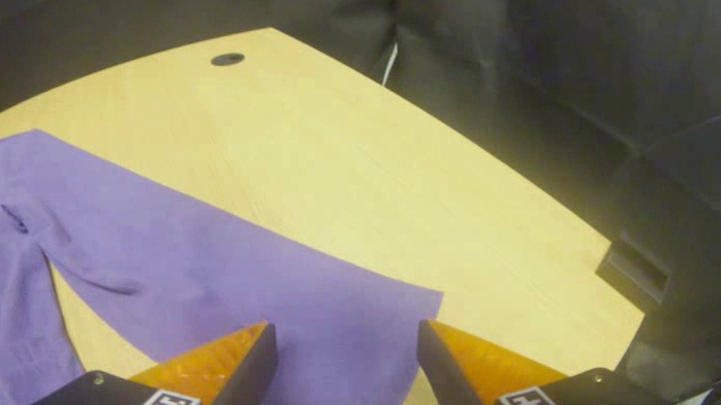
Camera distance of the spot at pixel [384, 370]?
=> 7.0in
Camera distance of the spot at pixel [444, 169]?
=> 12.5in
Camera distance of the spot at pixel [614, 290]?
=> 8.9in
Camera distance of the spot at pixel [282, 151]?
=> 12.3in
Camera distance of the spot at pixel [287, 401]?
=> 6.1in
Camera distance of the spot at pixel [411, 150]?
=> 13.1in
